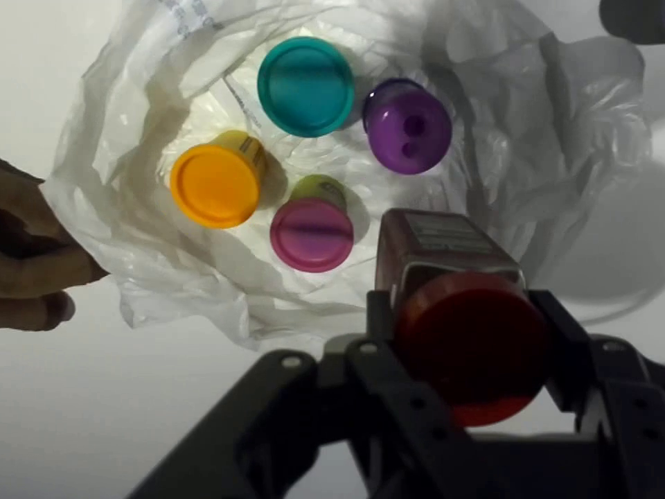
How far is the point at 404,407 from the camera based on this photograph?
0.094m

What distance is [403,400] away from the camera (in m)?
0.096

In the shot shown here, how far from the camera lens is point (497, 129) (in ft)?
0.994

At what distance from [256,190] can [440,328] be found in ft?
0.596

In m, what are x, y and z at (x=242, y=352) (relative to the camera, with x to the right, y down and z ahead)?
(-0.075, 0.087, 0.433)

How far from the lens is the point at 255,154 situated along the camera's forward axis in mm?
315

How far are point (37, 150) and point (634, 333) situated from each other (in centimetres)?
46.8

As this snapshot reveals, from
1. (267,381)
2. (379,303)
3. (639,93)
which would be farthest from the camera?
(639,93)

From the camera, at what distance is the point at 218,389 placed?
45.3 cm

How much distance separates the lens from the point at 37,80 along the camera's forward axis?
1.091 feet

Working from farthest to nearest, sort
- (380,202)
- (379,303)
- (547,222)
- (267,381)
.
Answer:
(380,202), (547,222), (379,303), (267,381)

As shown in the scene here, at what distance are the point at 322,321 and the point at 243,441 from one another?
0.907 feet

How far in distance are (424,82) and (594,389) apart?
237 mm

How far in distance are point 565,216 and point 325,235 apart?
0.490 feet

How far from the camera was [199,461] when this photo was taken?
0.290 ft

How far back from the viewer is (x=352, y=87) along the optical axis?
0.865 ft

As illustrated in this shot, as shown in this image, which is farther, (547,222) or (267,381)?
(547,222)

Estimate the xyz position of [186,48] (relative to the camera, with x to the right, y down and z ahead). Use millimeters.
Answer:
(-76, -105, 274)

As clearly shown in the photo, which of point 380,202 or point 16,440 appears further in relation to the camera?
point 16,440

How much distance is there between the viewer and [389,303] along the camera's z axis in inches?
5.97

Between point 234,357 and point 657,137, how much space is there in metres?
0.357

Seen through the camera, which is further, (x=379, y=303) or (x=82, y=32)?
(x=82, y=32)

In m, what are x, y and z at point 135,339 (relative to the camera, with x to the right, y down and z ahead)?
(-0.163, 0.075, 0.435)
